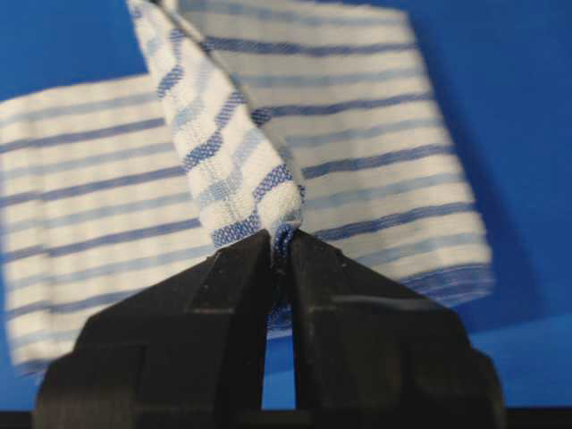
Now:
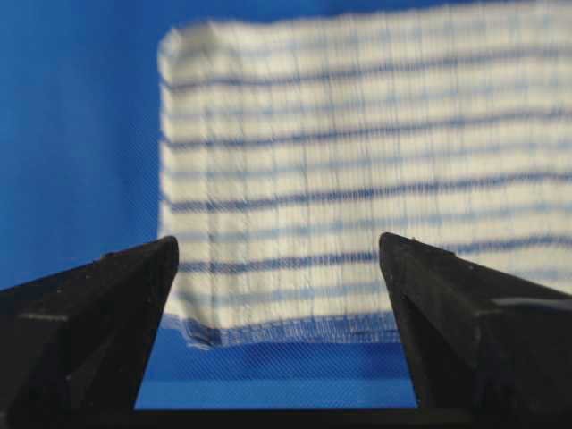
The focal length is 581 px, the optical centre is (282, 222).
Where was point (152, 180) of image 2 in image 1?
out of view
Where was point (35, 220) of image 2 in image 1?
out of view
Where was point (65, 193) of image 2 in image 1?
out of view
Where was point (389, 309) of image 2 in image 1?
hidden
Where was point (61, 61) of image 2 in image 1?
out of view
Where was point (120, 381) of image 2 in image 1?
on the gripper
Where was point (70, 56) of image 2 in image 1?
out of view
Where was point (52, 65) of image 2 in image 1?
out of view
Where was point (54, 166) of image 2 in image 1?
out of view
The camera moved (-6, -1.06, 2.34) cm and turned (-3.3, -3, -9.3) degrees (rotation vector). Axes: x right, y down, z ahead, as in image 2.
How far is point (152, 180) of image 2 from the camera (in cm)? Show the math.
Match in image 1: out of view, so can't triangulate
Depth by eye ≈ 25.3 cm
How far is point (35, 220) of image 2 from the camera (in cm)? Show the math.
Match in image 1: out of view, so can't triangulate
Depth by eye ≈ 25.6 cm
